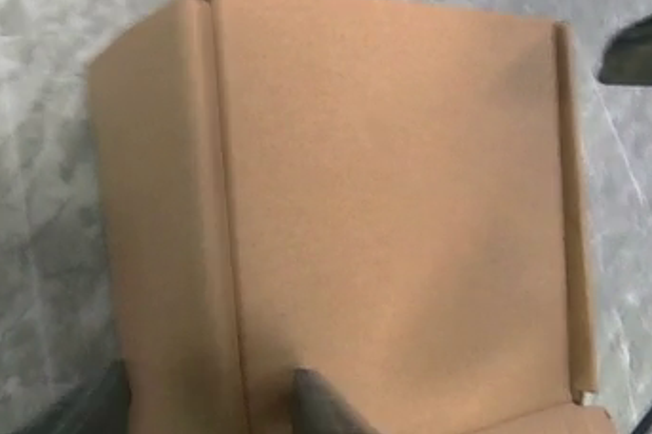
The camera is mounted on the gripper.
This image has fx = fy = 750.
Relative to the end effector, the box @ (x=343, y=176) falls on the right.
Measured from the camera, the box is 154 mm away.
